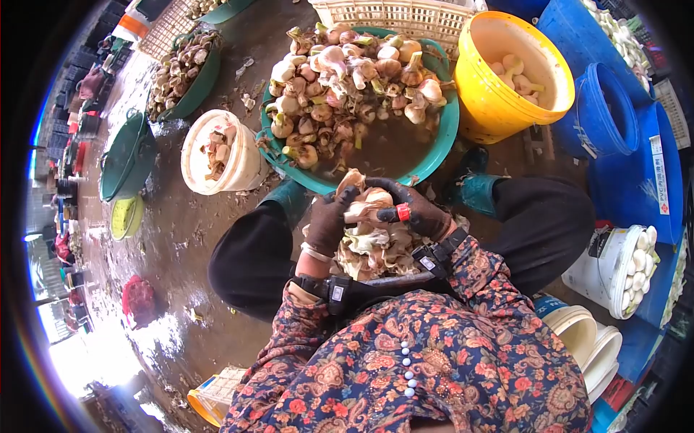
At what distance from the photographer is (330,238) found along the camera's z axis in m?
0.360

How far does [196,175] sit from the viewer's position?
563mm

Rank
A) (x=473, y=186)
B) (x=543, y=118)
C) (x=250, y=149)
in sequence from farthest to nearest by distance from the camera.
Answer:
1. (x=250, y=149)
2. (x=473, y=186)
3. (x=543, y=118)

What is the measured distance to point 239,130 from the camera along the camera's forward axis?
494mm

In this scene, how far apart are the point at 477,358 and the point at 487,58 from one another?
0.700 m

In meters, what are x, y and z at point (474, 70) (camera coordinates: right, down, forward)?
(0.221, -0.302, 0.339)

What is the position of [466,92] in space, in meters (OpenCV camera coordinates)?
(0.244, -0.310, 0.440)

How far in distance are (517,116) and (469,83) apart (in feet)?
0.435

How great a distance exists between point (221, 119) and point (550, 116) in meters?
0.890

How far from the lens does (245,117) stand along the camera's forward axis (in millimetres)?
721

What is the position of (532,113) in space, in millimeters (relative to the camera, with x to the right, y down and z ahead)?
(336, -213, 317)

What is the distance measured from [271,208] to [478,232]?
60.8cm

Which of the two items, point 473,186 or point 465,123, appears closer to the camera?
point 473,186

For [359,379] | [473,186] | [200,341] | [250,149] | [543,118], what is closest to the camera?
[359,379]

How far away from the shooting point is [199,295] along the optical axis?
0.834 metres

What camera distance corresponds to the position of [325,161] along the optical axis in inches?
22.80

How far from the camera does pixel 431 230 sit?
0.359m

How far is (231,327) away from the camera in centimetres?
81.5

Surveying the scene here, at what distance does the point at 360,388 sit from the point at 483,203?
1.460 ft

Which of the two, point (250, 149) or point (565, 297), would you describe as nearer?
point (250, 149)

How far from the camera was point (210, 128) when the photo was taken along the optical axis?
564 mm

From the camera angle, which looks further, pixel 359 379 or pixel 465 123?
pixel 465 123

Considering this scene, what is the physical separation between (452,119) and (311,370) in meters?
0.592
